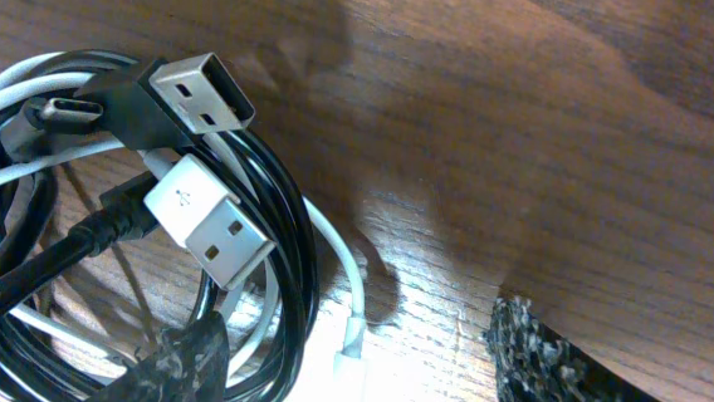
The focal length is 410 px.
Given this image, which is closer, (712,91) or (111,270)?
(712,91)

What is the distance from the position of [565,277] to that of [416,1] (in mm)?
67

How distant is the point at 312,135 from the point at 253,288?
0.04m

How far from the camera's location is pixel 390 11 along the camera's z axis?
0.08 meters

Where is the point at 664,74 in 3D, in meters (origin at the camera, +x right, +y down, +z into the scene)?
(0.057, -0.023, 0.076)

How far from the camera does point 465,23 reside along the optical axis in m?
0.08

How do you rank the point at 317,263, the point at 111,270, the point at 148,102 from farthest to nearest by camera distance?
1. the point at 111,270
2. the point at 317,263
3. the point at 148,102

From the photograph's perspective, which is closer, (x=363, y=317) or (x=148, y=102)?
(x=148, y=102)

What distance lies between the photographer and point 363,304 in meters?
0.10

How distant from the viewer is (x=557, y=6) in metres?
0.08

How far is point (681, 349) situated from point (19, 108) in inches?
6.15

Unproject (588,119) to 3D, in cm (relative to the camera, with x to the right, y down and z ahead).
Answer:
(4.6, -1.6, 8.1)

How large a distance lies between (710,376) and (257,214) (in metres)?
0.10

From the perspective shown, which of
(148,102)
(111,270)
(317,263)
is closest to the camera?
(148,102)

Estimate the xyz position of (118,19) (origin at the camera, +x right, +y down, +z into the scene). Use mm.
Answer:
(-56, -43, 94)

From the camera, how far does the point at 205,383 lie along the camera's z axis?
0.08 meters

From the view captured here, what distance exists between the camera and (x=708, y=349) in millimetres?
89

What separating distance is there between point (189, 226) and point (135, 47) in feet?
0.16

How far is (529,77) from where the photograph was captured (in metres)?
0.08

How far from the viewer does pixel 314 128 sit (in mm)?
92

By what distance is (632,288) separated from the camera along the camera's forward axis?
0.09 metres
